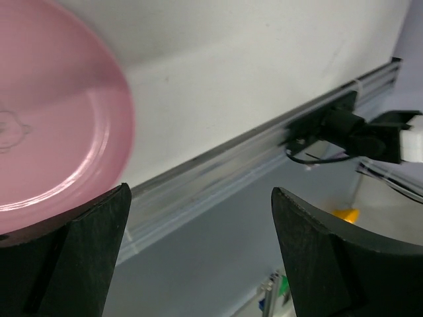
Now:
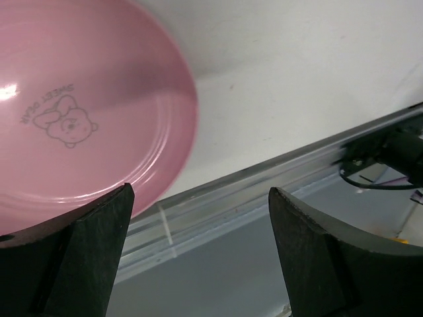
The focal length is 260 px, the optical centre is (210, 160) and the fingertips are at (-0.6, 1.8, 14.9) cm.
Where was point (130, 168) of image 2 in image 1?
[74, 167]
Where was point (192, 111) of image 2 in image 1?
[128, 106]
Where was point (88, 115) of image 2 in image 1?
[18, 117]
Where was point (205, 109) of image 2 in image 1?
[142, 103]
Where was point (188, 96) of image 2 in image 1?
[121, 91]
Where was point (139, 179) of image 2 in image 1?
[87, 177]
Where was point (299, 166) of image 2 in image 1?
[248, 150]
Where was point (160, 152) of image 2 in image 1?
[104, 148]
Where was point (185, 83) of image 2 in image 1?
[116, 78]
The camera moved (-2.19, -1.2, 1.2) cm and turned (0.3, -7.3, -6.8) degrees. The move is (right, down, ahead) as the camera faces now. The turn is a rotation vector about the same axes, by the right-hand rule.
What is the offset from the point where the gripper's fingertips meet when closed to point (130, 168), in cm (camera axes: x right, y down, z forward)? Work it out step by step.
Match in image 1: (74, 167)
Lens distortion: small, but the shift is too small to rely on once the turn is undone
Estimated depth ~ 24.3 cm
Right of the camera = (x - centre x) * depth / focal length = (130 - 210) * 24.3 / 260 = -7.5 cm
Down from the camera = (y - centre y) * depth / focal length = (168 - 160) * 24.3 / 260 = 0.7 cm
Offset = (right, down, depth) - fingertips = (-7.5, 0.7, 24.3) - (-0.6, 1.8, 14.9) = (-6.9, -1.1, 9.4) cm
Between the fingers? no
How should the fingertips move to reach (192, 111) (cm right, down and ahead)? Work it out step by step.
Match in image 1: (128, 106)
Lens distortion: small
With the camera's turn undone = (128, 106) rotated by (-0.3, 7.3, 6.8) degrees = (170, 102)
Disparity in x = 170 - 192 = -22 px
Pixels from centre = 170 - 210 = -40 px
Depth = (focal length * move right - pixels from centre * move ahead) / disparity = (260 * (-2.19) - (-40) * 1.2) / (-22) = (-569.4 - (-48)) / (-22) = -521.4 / (-22) = 23.7 cm
Right of the camera = (x - centre x) * depth / focal length = (192 - 210) * 23.7 / 260 = -1.6 cm
Down from the camera = (y - centre y) * depth / focal length = (111 - 160) * 23.7 / 260 = -4.5 cm
Offset = (right, down, depth) - fingertips = (-1.6, -4.5, 23.7) - (-0.6, 1.8, 14.9) = (-1.0, -6.3, 8.8) cm
Between the fingers? no
